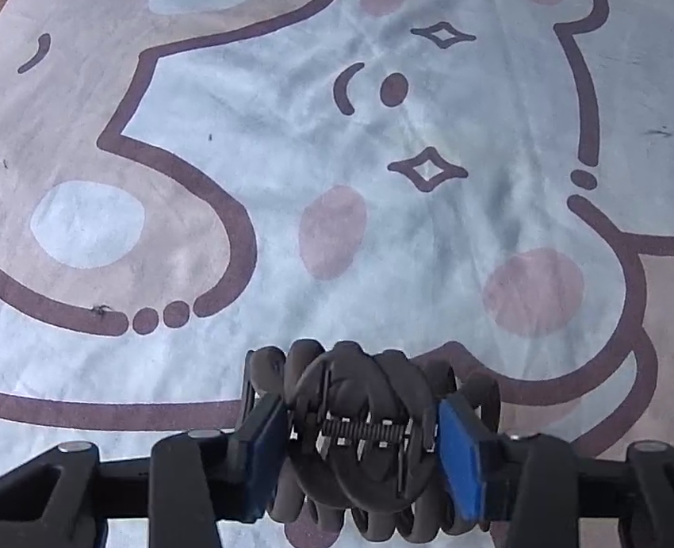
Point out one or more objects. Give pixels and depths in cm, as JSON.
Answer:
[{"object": "blanket", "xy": [223, 136], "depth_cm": 28.5}]

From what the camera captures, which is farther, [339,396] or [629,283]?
[629,283]

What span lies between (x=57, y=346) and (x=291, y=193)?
0.128 metres

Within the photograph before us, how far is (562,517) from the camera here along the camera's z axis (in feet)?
0.235

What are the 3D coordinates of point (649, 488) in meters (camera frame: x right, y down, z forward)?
(0.047, 0.033, 0.077)

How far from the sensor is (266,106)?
294mm

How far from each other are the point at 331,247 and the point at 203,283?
58mm

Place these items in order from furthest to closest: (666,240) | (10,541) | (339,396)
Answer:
(666,240)
(339,396)
(10,541)

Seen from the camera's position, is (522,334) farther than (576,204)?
No

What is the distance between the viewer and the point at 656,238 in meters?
0.266

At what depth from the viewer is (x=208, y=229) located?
263 mm

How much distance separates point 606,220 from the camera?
0.885ft

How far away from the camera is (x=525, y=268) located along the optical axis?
0.257 m

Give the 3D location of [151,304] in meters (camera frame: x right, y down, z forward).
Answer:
(-0.080, 0.013, 0.248)

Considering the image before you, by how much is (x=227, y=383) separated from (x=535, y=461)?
0.542 ft

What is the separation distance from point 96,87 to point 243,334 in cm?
17.3

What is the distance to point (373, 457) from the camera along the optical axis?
0.484ft

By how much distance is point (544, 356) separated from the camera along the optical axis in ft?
0.787
